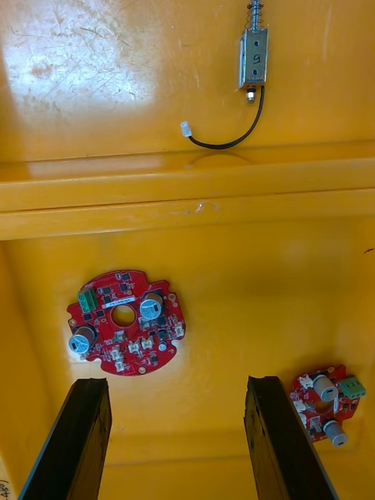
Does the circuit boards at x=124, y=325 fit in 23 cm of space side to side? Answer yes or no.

yes

